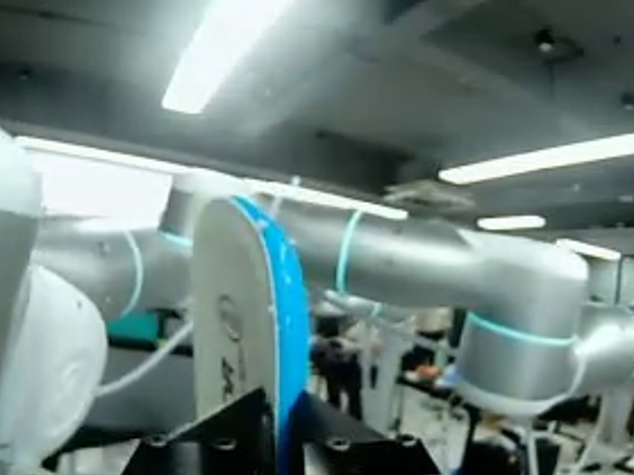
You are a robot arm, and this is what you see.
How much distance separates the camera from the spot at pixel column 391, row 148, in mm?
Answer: The spot at pixel column 391, row 148 sits about 6073 millimeters away.
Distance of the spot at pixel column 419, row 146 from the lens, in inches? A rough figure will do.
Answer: I'd estimate 229 inches.
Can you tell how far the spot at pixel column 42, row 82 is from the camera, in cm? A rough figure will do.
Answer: About 477 centimeters from the camera.
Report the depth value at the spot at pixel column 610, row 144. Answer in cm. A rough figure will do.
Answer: Looks like 331 centimeters.
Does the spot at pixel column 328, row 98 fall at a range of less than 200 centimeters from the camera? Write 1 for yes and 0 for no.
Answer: 0
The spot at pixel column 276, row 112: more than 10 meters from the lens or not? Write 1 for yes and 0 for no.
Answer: 0
